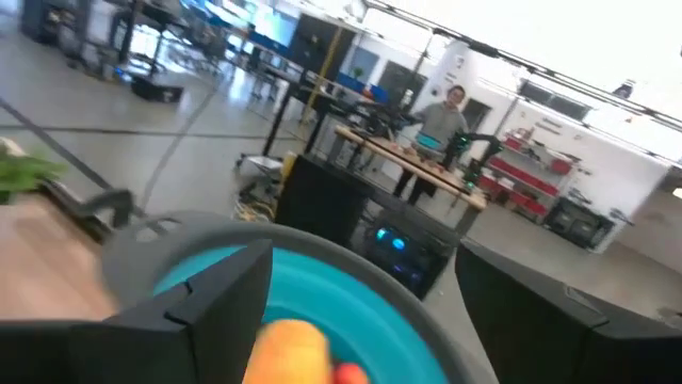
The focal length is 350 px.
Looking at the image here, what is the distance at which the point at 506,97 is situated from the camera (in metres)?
4.354

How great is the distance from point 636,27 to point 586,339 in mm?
4795

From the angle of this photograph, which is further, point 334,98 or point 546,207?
point 546,207

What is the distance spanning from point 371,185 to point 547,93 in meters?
2.939

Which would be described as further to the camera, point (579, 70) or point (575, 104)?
point (575, 104)

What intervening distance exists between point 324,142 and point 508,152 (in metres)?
2.724

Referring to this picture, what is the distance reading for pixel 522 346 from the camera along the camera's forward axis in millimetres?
75

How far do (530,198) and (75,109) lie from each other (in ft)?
16.974

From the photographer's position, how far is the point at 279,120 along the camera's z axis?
3.462 m

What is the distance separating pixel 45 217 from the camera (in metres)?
0.497

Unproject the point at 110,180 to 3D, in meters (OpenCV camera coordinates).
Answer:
(-1.559, -0.094, 2.344)

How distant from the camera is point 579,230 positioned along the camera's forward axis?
4482mm

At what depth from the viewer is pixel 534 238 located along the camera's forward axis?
177.43 inches

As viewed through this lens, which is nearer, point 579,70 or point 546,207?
point 579,70

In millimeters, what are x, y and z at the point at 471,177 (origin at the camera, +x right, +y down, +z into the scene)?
(1089, -138, 2832)

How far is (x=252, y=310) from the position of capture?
8.8cm

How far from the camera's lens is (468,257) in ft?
0.323
